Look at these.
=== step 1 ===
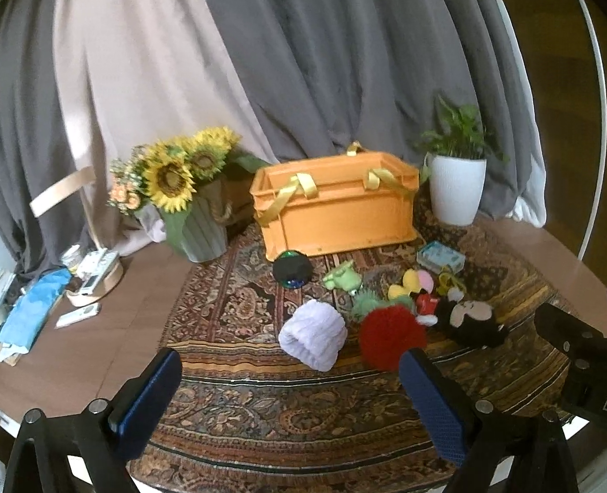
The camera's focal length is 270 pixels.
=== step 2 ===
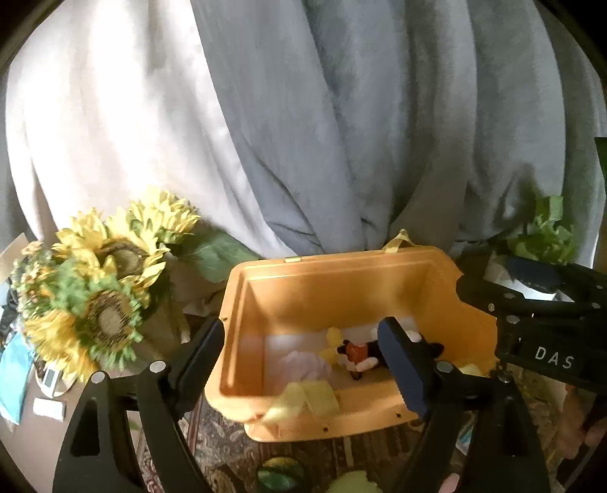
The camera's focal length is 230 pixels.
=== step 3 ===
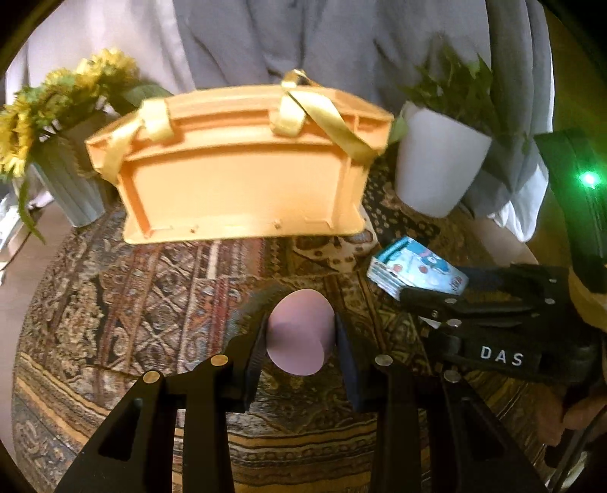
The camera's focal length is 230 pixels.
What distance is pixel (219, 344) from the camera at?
169 mm
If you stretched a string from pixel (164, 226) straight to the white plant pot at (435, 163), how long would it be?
346 mm
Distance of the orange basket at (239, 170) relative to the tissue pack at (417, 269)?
170 mm
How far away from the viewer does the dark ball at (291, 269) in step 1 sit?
403 mm
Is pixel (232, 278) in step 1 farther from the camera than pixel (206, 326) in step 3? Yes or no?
Yes
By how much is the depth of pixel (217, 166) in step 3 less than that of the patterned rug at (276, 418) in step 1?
54 mm
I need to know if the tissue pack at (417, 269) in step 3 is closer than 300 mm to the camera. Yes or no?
Yes
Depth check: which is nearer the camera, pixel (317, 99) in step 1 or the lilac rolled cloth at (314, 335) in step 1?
The lilac rolled cloth at (314, 335) in step 1
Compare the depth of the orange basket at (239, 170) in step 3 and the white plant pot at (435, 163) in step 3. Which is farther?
The white plant pot
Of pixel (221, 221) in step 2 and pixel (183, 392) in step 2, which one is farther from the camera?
Pixel (221, 221) in step 2
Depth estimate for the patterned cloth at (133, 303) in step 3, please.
182 mm
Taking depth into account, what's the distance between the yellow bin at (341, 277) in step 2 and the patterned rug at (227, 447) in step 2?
277 mm
